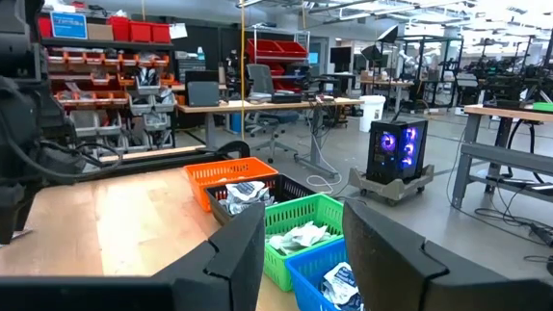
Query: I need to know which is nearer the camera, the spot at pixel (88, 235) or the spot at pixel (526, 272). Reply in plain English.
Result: Pretty sure it's the spot at pixel (88, 235).
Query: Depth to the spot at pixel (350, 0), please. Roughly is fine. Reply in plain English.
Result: It's roughly 4.7 m from the lens.
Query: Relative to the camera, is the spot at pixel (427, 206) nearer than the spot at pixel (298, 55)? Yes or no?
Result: yes
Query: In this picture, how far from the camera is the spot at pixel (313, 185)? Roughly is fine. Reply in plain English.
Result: About 2.6 m.
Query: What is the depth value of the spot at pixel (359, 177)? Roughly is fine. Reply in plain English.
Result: I'd say 2.4 m.
